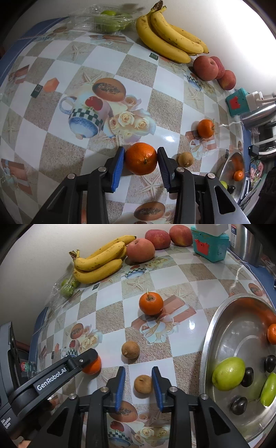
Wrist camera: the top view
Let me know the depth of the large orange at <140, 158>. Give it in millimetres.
approximately 103 mm
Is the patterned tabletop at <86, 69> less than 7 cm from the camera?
no
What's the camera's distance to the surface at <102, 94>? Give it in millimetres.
approximately 144 mm
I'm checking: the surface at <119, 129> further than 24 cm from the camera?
no
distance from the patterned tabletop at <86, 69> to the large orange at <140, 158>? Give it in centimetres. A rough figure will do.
approximately 16 cm
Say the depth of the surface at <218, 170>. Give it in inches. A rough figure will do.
approximately 7 in
